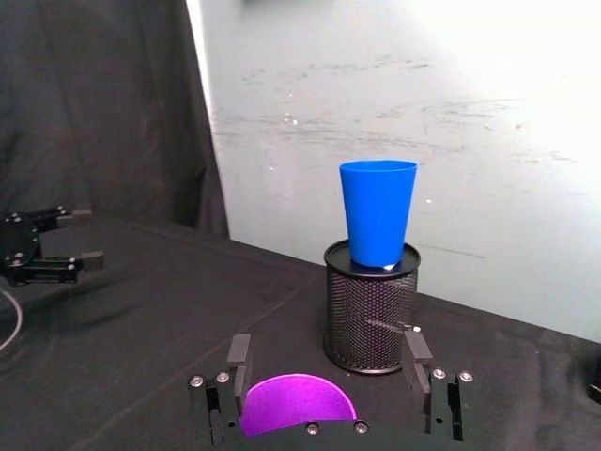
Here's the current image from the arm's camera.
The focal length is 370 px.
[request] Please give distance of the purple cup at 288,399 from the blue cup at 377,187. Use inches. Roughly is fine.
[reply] Just about 6 inches.
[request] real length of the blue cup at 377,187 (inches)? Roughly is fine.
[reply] Roughly 4 inches at its longest.
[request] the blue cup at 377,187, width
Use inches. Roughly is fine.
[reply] Around 2 inches, I'd say.
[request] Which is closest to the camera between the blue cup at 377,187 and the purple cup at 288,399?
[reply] It looks like the purple cup is nearer.
